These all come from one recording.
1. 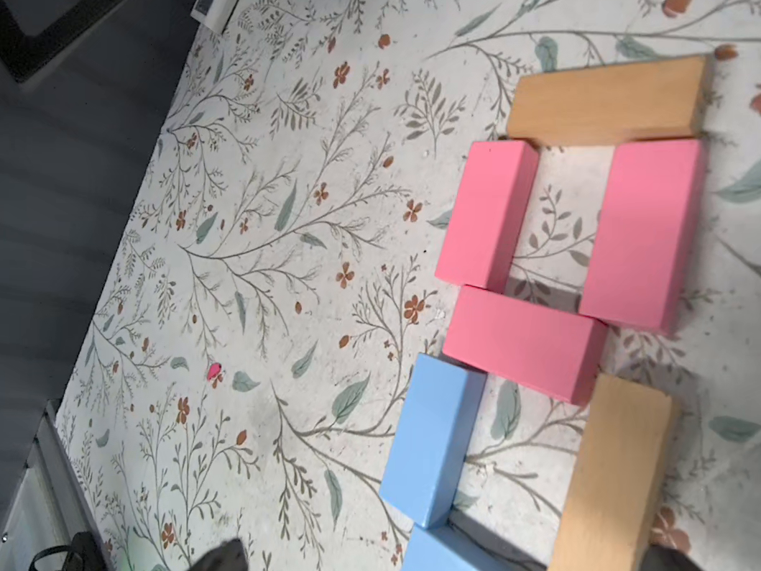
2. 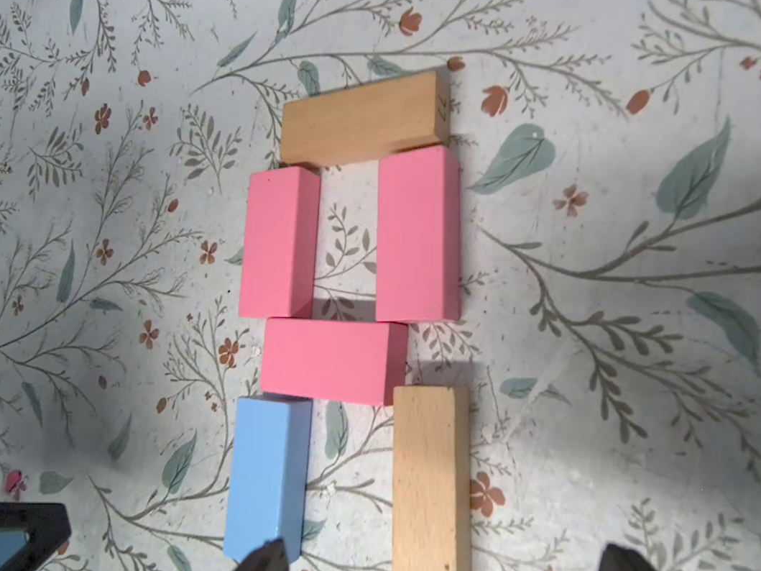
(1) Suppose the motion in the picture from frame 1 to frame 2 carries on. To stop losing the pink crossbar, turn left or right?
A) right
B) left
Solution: B
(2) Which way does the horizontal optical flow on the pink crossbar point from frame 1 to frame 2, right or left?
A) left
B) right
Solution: A
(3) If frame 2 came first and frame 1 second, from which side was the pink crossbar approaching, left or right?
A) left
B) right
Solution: A
